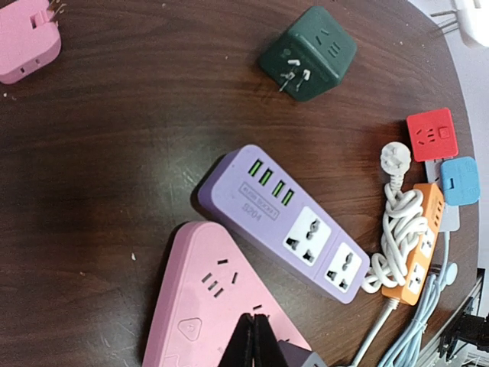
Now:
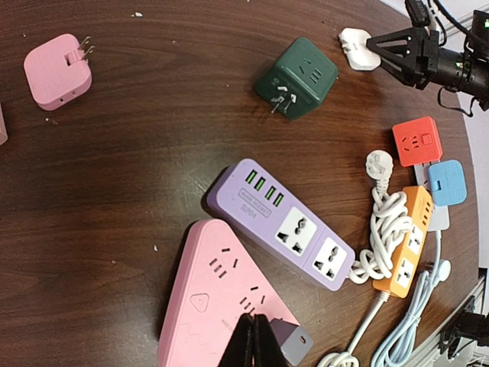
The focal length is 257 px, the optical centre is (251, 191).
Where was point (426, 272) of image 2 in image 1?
[434, 276]
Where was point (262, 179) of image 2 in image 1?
[269, 171]
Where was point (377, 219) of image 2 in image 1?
[391, 219]
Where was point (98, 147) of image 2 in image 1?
[64, 128]
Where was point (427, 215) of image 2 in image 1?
[439, 216]
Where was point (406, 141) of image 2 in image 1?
[421, 133]
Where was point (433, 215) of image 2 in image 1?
[444, 215]
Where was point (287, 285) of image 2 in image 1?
[292, 297]
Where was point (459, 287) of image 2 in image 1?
[460, 289]
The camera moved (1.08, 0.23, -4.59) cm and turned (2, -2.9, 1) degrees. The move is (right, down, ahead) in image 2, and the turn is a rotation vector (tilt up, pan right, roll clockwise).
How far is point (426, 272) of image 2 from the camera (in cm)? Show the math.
Match in image 1: (434, 276)
Lens distortion: too large to triangulate
Depth ≈ 33.3 cm
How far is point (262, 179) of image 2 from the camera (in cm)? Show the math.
Match in image 1: (269, 171)
Lens distortion: small
Corrected for the turn = (269, 171) rotated by (-2, 2.9, -1) degrees = (282, 180)
Shift in x = 282 - 262 = 20 px
Pixels from centre = 282 - 251 = 31 px
Depth = (focal length · move right - pixels from centre · move ahead) / shift = (257 · 1.08 - 31 · (-4.59)) / 20 = (277.56 - (-142.29)) / 20 = 419.85 / 20 = 21.0 cm
